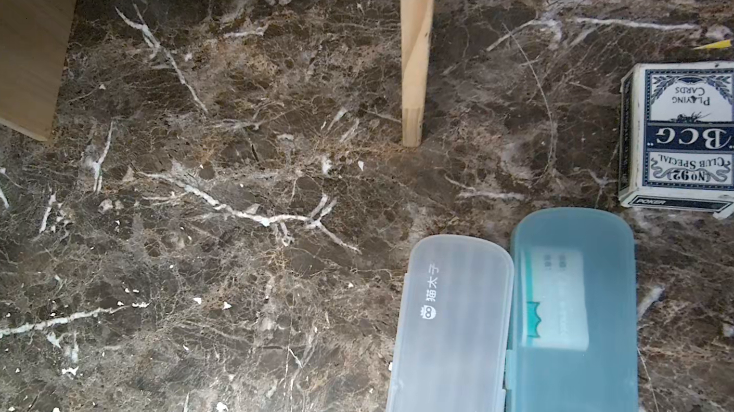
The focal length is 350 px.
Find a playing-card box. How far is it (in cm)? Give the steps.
Pixel: (685, 139)
Opposite edges: (684, 63), (684, 209)
Apparent size = 209 − 63 = 146 px
Actual size ≈ 9.5 cm
Depth = focal length × actual size ÷ apparent size = 350 × 9.5 ÷ 146 = 22.8 cm
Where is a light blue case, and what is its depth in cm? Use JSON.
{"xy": [577, 335], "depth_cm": 23.8}
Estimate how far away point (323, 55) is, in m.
0.32
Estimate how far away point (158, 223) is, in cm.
33.5
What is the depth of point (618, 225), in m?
0.24
